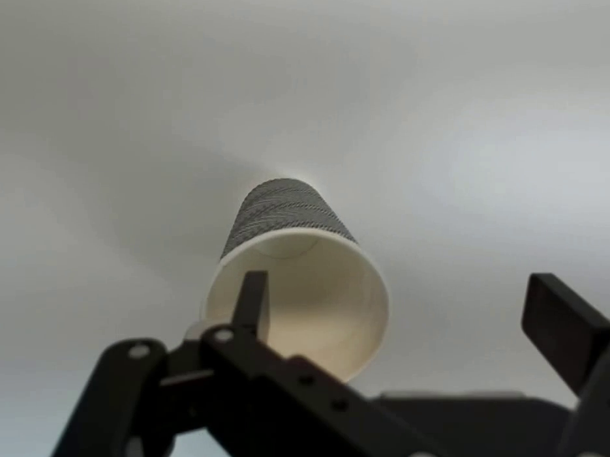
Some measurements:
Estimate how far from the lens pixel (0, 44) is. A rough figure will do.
About 0.27 metres from the camera.
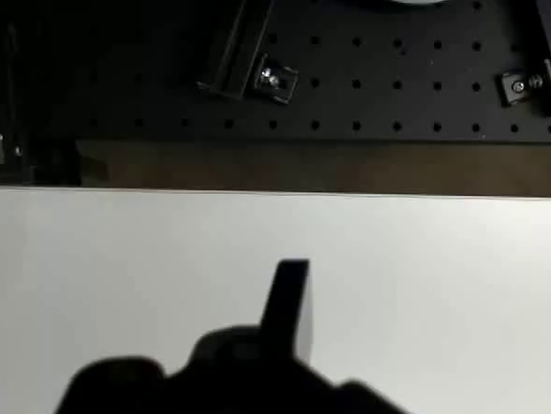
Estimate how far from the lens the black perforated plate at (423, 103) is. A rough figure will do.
About 0.53 metres from the camera.
